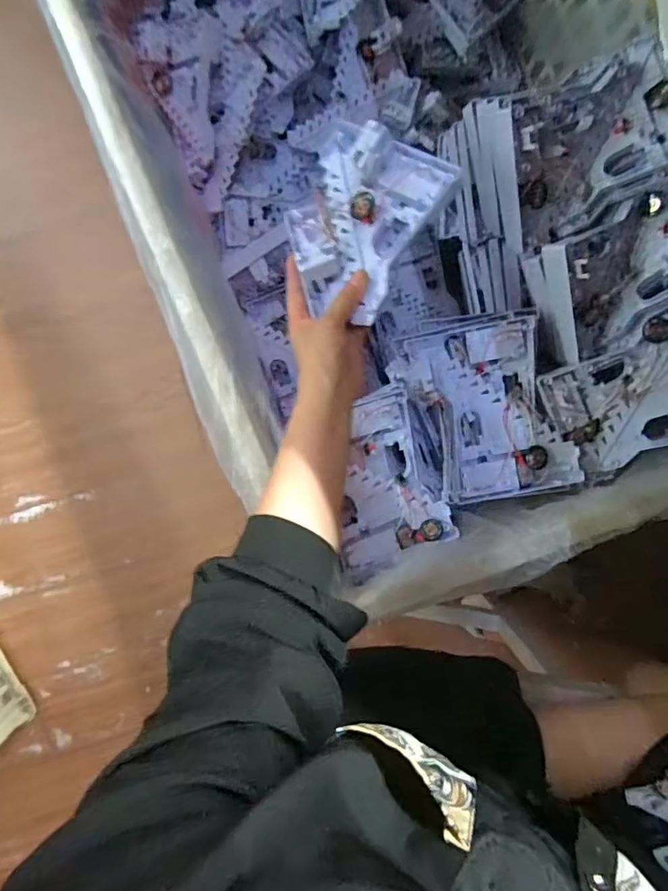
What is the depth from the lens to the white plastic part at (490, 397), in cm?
54.0
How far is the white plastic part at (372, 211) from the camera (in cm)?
47.3
